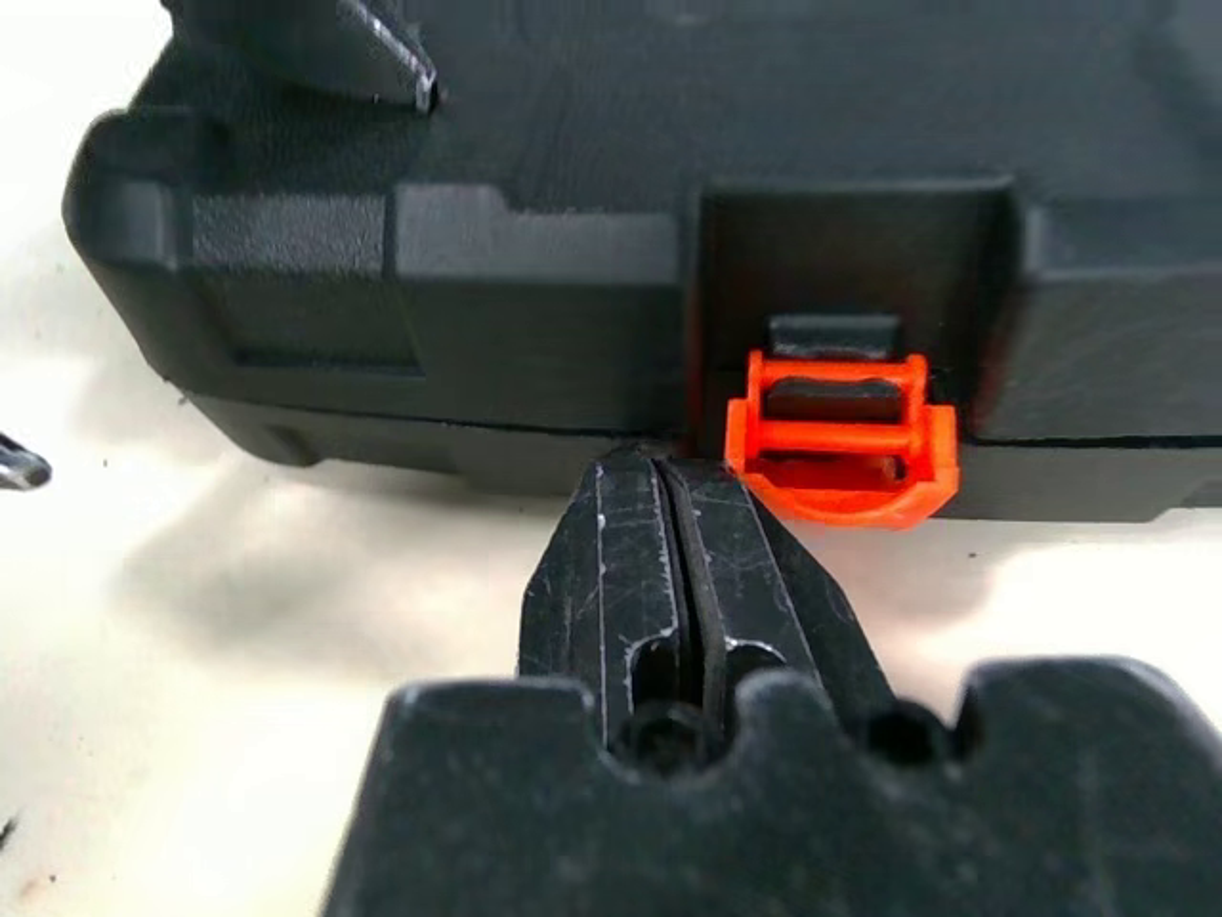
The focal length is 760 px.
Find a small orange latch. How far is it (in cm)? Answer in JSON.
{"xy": [842, 472], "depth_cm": 9.8}
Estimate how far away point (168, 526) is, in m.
0.149
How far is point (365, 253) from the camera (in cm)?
9.6
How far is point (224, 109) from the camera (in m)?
0.115
